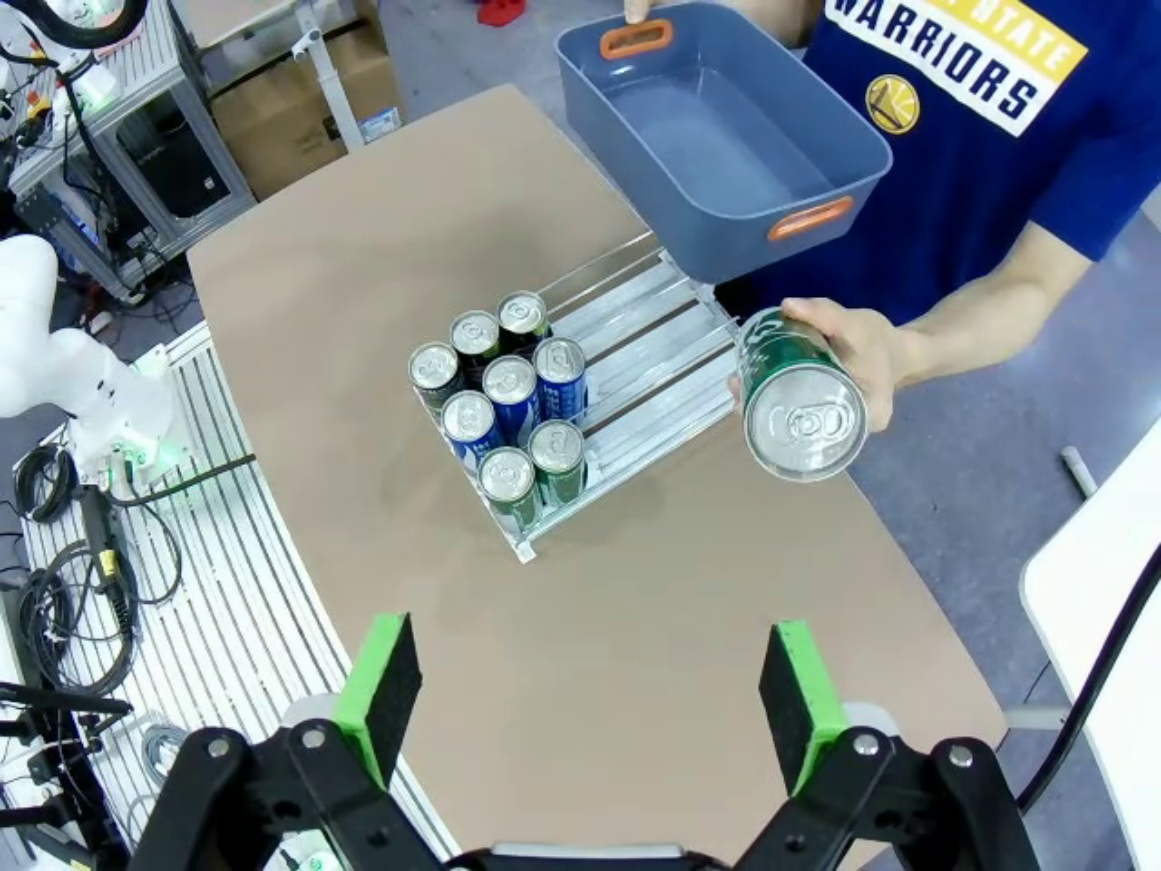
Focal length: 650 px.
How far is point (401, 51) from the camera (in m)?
2.221
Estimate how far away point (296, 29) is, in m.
1.818
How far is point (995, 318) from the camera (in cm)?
48.6
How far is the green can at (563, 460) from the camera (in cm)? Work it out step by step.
Actual size ≈ 4.5 cm
Edges: (535, 468), (583, 456)
Size in pixels = sqrt((583 - 535)^2 + (468 - 456)^2) = 49 px
Depth = focal length * actual size / size in pixels = 650 * 4.5 / 49 = 59.7 cm
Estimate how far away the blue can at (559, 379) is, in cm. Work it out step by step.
Actual size ≈ 4.4 cm
Edges: (539, 381), (584, 378)
Size in pixels = sqrt((584 - 539)^2 + (381 - 378)^2) = 45 px
Depth = focal length * actual size / size in pixels = 650 * 4.4 / 45 = 63.6 cm
